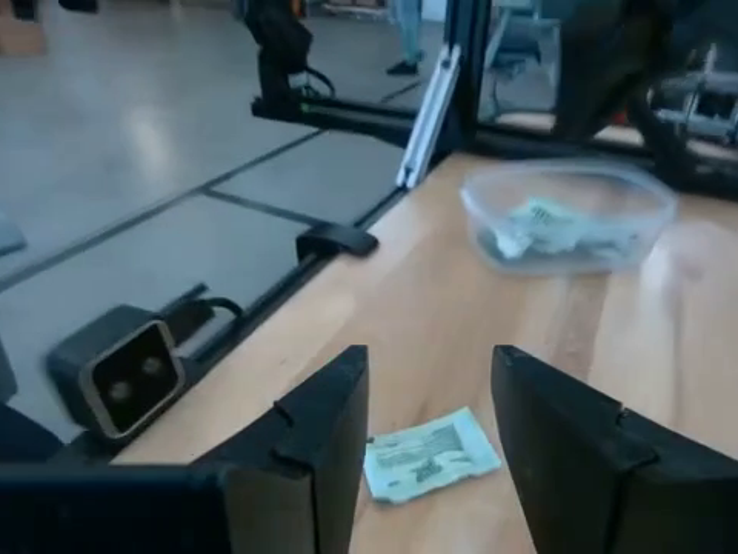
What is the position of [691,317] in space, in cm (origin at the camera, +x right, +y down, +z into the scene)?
(20.1, 2.5, 30.3)

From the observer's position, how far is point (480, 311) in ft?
1.019

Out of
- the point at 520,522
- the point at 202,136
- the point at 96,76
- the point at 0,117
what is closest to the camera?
the point at 520,522

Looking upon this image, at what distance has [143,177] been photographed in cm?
245.4

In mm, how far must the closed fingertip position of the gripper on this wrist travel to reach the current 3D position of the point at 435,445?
129

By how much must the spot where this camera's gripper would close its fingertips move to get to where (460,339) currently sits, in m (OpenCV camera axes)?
(0.040, 0.017, 0.180)

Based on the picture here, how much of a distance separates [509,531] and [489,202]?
0.829ft

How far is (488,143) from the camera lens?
0.523 meters

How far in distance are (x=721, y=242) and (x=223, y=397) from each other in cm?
38.3

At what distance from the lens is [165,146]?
2.837m

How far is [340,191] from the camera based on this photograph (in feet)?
7.698

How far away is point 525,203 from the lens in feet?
1.279

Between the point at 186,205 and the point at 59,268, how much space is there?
59.3 cm

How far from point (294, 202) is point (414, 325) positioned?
2.012 m

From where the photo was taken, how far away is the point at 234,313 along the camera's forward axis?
0.301m

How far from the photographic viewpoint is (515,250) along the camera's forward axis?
1.171 ft

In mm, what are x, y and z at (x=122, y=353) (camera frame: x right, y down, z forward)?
(-106, 33, 215)

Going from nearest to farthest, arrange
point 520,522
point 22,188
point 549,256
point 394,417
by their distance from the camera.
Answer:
point 520,522
point 394,417
point 549,256
point 22,188

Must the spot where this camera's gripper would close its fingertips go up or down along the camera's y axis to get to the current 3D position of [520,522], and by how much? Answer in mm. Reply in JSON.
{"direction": "down", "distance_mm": 80}

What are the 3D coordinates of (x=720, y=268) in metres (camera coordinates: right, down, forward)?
(0.253, -0.006, 0.348)

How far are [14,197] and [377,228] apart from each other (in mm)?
2493

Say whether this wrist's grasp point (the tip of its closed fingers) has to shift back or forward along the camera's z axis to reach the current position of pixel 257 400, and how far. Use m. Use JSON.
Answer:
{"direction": "forward", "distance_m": 0.142}

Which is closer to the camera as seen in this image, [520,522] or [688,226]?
[520,522]

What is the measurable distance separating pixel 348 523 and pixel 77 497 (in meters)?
0.055

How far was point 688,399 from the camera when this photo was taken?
249 mm

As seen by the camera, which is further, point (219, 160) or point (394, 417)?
point (219, 160)

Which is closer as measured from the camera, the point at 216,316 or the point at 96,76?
the point at 216,316
